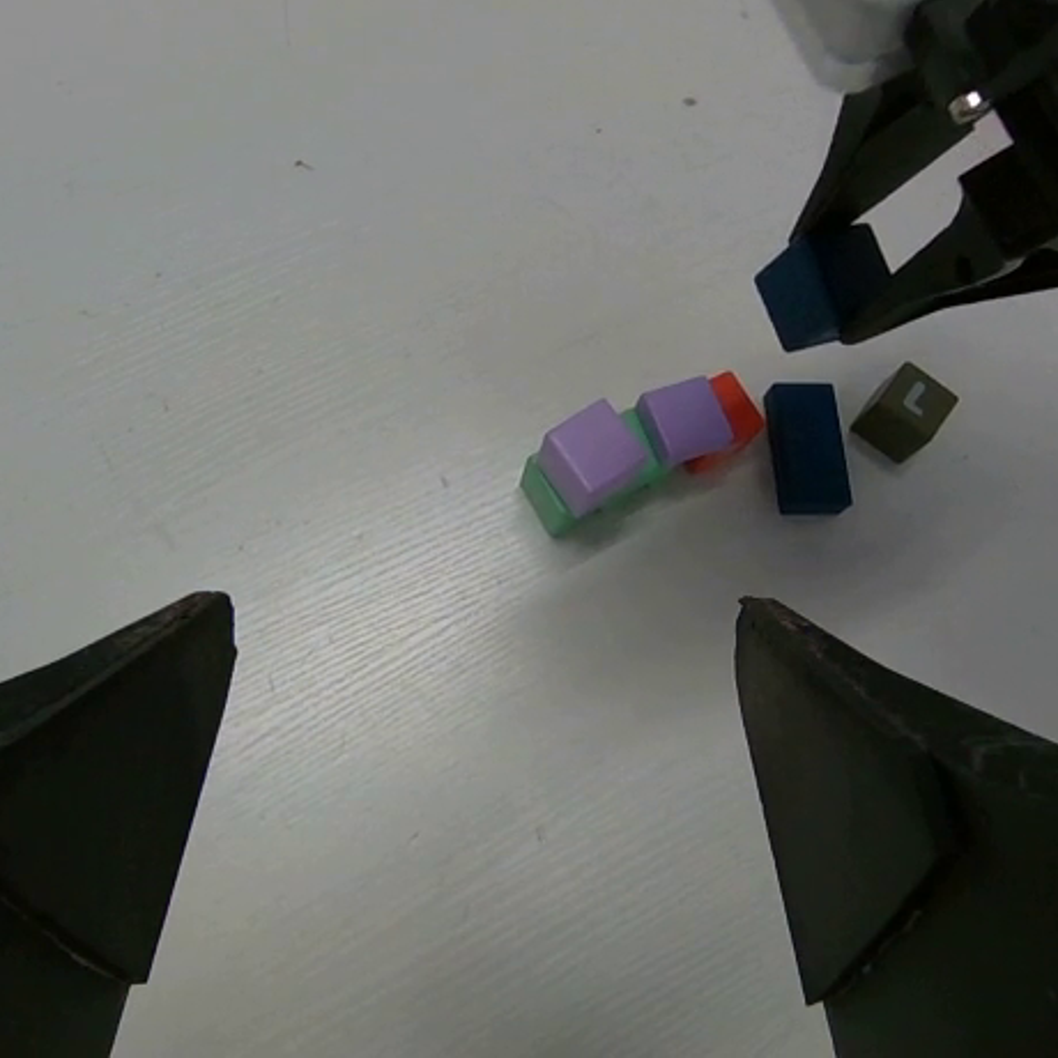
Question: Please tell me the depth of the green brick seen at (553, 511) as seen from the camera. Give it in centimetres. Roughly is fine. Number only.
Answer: 37

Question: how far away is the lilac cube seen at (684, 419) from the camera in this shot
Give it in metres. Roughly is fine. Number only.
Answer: 0.37

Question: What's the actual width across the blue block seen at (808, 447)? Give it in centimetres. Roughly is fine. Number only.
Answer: 3

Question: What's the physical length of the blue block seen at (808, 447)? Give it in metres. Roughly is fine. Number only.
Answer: 0.06

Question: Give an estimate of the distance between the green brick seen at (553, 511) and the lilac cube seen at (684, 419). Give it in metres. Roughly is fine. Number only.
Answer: 0.07

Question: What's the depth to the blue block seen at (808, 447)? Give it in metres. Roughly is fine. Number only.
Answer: 0.40

